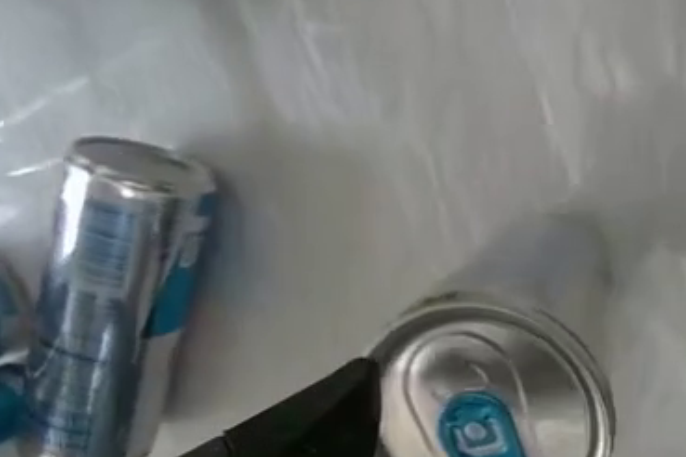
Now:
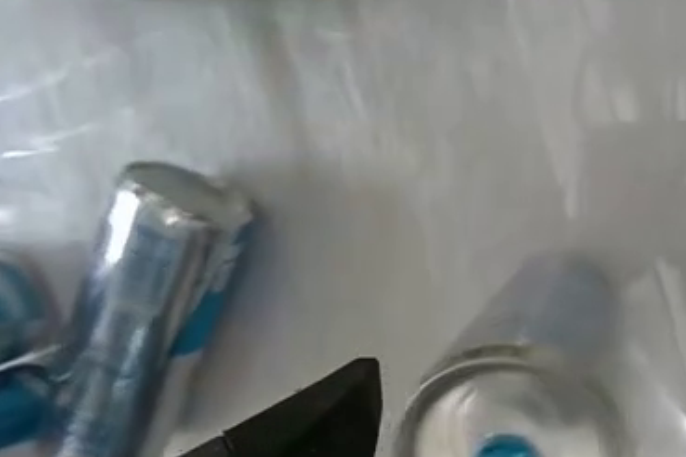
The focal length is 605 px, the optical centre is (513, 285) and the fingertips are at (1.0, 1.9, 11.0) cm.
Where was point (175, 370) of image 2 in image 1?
[153, 354]
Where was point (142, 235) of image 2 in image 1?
[96, 211]
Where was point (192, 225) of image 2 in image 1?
[149, 197]
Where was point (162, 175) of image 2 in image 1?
[113, 149]
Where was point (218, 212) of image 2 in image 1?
[177, 182]
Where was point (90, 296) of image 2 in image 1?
[53, 281]
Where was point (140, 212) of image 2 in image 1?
[91, 187]
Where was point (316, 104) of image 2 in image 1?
[275, 65]
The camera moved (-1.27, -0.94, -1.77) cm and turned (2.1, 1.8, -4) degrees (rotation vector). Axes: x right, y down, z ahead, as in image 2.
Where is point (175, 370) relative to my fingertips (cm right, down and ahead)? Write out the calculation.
In image 1: (153, 354)
Lens distortion: small
Corrected for the turn = (153, 354) rotated by (-2.1, -1.8, 4) degrees = (120, 352)
Parallax in x = 120 − 175 = -55 px
Pixels from centre = 120 − 513 = -393 px
Depth = (focal length × move right − pixels from centre × move ahead) / parallax = (605 × (-1.27) − (-393) × (-1.77)) / (-55) = (-768.35 − 695.61) / (-55) = -1463.96 / (-55) = 26.6 cm
Right of the camera ≈ -15.1 cm
Down from the camera ≈ 3.8 cm
Offset = (right, down, depth) − fingertips = (-15.1, 3.8, 26.6) − (1.0, 1.9, 11.0) = (-16.1, 1.9, 15.6) cm
Between the fingers? no
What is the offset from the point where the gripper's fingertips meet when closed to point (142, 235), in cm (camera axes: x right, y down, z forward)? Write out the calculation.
In image 1: (96, 211)
Lens distortion: small
Corrected for the turn = (96, 211) rotated by (-2.1, -1.8, 4) degrees = (75, 202)
Parallax in x = 75 − 142 = -67 px
Pixels from centre = 75 − 513 = -438 px
Depth = (focal length × move right − pixels from centre × move ahead) / parallax = (605 × (-1.27) − (-438) × (-1.77)) / (-67) = (-768.35 − 775.26) / (-67) = -1543.61 / (-67) = 23.0 cm
Right of the camera ≈ -14.3 cm
Down from the camera ≈ -1.9 cm
Offset = (right, down, depth) − fingertips = (-14.3, -1.9, 23.0) − (1.0, 1.9, 11.0) = (-15.3, -3.8, 12.0) cm
Between the fingers? no
